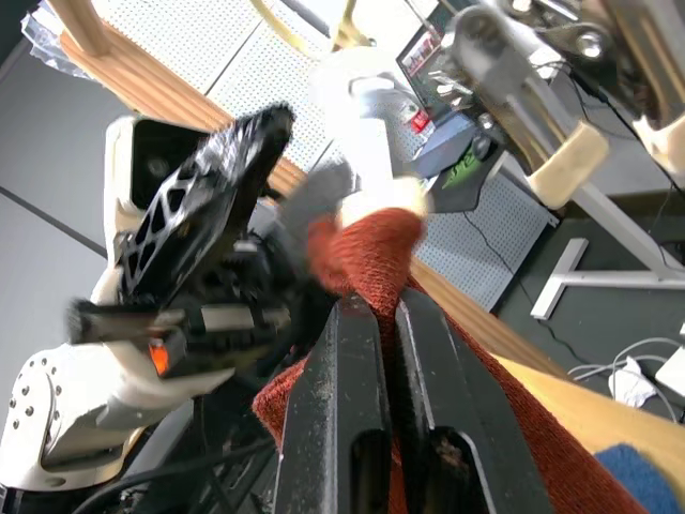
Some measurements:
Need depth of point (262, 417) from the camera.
Approx. 0.087 m.
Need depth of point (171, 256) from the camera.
Approx. 0.122 m.
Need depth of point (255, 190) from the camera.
Approx. 0.109 m.
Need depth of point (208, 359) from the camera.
Approx. 0.138 m.
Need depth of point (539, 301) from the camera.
Approx. 1.249 m.
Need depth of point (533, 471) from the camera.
Approx. 0.056 m.
